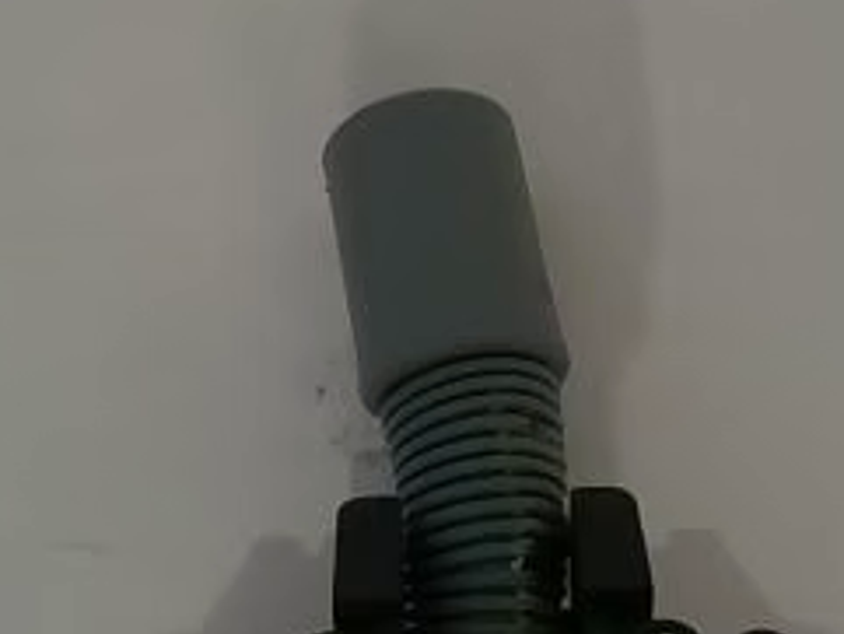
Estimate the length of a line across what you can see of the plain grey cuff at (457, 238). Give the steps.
True size: about 2.5 cm
Endpoints: (340, 259), (533, 225)
Apparent size = sqrt((533 - 340)^2 + (259 - 225)^2) = 196 px
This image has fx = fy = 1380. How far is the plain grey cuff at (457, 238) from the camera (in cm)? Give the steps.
Depth = focal length * true size / apparent size = 1380 * 2.5 / 196 = 17.6 cm
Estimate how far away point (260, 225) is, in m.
0.201
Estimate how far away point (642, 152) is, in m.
0.200
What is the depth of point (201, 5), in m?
0.218
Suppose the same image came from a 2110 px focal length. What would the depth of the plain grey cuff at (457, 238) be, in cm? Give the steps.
Depth = focal length * true size / apparent size = 2110 * 2.5 / 196 = 26.9 cm
